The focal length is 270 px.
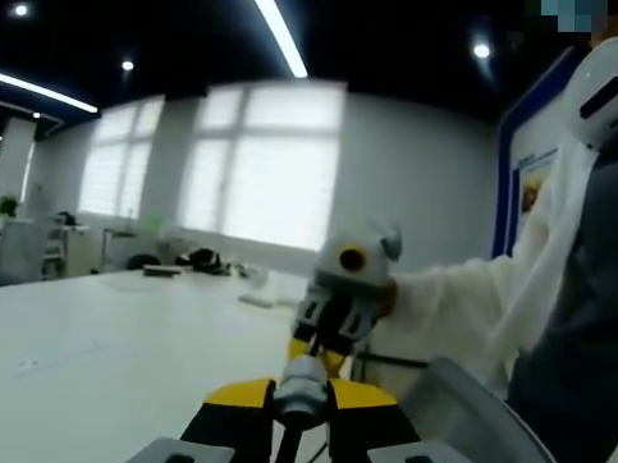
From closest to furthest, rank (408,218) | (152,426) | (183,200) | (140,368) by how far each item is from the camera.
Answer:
(152,426)
(140,368)
(408,218)
(183,200)

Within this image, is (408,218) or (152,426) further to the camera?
(408,218)

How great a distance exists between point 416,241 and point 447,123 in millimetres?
1238

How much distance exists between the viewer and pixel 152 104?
2.866 metres

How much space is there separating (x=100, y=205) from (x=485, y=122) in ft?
15.846

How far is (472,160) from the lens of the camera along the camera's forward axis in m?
2.237

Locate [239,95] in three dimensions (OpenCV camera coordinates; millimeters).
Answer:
(-741, -1524, 2663)

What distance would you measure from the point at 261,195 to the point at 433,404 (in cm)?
246.7

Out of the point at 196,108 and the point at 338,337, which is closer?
the point at 338,337

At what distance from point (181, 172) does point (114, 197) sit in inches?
46.14

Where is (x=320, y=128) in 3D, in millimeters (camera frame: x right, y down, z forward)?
(117, -1007, 2510)

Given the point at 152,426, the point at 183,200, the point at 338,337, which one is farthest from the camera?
the point at 183,200

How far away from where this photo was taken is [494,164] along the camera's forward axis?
218.9 centimetres

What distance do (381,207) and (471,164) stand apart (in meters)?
1.037

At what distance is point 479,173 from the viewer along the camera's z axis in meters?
2.220

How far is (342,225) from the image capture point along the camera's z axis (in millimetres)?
2437

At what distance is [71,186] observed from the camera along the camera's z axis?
311.1 centimetres

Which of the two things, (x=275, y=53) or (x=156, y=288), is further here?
(x=275, y=53)

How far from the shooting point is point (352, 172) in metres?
2.443

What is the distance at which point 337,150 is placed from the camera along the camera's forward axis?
97.49 inches

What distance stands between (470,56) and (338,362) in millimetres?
2802

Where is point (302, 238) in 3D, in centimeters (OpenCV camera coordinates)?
(-5.9, 6.4, 249.6)

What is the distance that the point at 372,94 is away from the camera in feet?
7.972
